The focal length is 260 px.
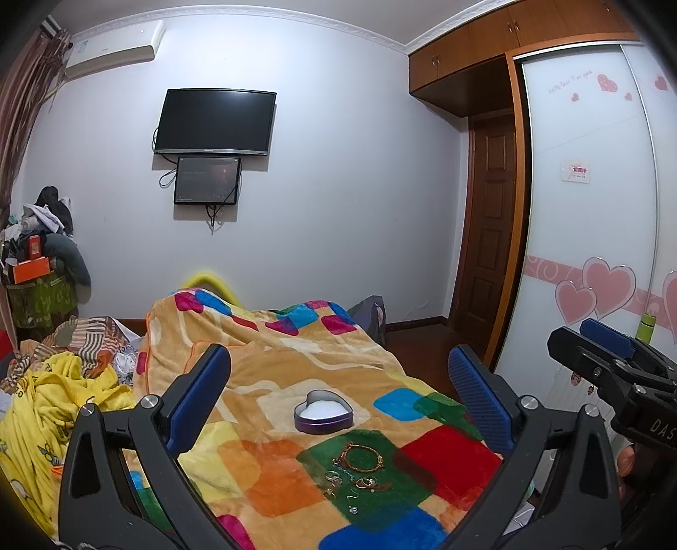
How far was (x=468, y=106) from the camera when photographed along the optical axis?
1704mm

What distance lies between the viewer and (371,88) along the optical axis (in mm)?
1615

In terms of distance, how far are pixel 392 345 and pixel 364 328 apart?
394mm

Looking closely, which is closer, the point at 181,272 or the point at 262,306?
the point at 181,272

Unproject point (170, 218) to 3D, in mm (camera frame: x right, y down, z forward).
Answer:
(-1034, -336, 1331)

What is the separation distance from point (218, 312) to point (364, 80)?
187.6 cm

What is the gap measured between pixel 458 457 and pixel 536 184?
1246mm

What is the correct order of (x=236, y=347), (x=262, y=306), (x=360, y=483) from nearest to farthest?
(x=360, y=483) → (x=236, y=347) → (x=262, y=306)

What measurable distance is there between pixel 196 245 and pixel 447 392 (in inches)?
70.46

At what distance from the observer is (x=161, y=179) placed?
4.095ft

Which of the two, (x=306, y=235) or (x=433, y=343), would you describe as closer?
(x=306, y=235)

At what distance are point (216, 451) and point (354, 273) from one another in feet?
5.546

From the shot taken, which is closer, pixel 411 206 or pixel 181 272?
pixel 181 272

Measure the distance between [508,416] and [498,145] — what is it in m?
2.341

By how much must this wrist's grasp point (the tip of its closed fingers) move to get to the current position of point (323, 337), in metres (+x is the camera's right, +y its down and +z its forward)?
(-0.059, 0.198, 0.789)

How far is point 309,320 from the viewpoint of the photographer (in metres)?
0.984

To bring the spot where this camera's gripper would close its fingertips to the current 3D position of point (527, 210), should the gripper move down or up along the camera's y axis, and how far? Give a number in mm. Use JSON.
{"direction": "up", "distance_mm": 342}

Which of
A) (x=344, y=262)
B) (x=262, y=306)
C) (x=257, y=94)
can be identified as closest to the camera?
(x=257, y=94)

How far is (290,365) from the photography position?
0.551 meters

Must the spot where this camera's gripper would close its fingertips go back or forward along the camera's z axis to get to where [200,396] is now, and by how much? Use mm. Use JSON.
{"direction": "back", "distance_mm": 52}

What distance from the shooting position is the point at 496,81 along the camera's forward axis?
1160mm

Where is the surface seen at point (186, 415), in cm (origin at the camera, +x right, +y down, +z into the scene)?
(-5.2, 4.8, 6.7)

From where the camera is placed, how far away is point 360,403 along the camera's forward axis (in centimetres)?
46.7

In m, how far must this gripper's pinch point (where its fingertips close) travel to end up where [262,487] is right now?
0.270

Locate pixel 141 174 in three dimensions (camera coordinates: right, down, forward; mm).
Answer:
(-1228, -607, 1179)

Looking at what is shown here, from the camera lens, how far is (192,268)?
1457 mm

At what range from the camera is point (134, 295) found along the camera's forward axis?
1313 mm
